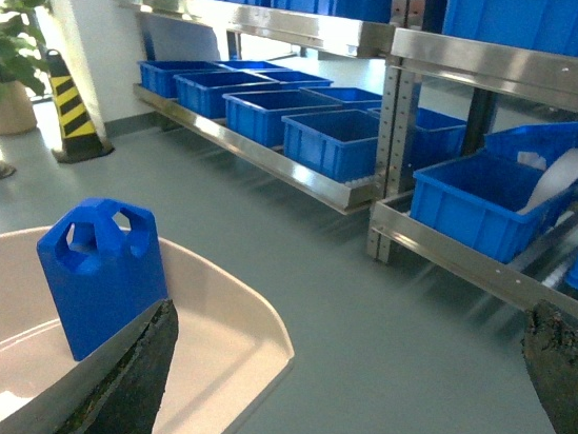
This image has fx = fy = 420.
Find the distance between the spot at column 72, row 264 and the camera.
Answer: Roughly 21 centimeters.
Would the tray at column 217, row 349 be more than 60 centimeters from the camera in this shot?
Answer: No.
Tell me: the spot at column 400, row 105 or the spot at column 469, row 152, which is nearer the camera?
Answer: The spot at column 400, row 105.
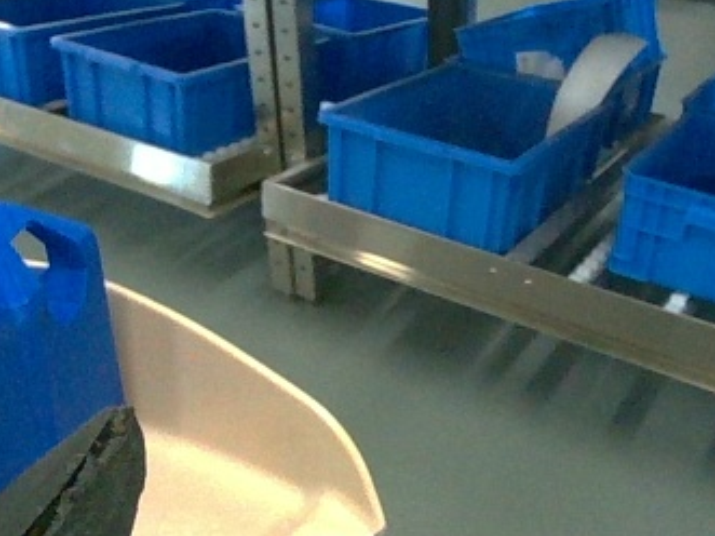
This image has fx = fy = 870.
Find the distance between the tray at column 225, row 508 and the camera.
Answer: Roughly 26 centimeters.
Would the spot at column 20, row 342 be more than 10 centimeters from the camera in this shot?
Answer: Yes.
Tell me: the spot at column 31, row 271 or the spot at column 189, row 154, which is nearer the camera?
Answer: The spot at column 31, row 271.
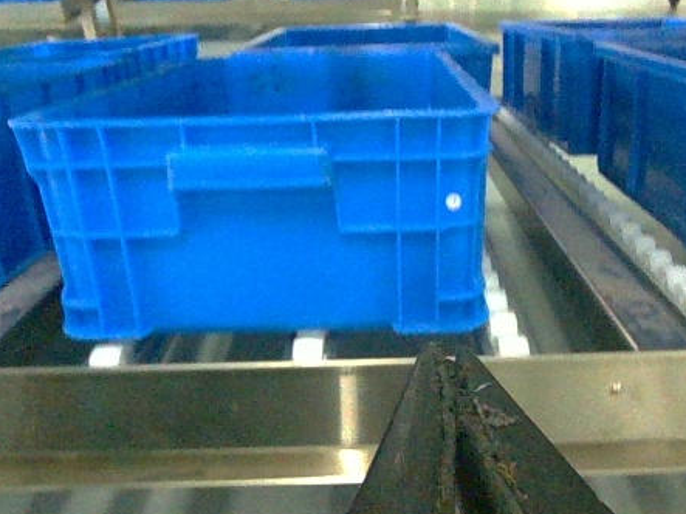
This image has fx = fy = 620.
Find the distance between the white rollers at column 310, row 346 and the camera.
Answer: Roughly 46 centimeters.
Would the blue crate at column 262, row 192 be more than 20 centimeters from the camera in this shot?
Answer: Yes.
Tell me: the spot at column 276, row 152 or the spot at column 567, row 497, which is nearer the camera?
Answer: The spot at column 567, row 497.
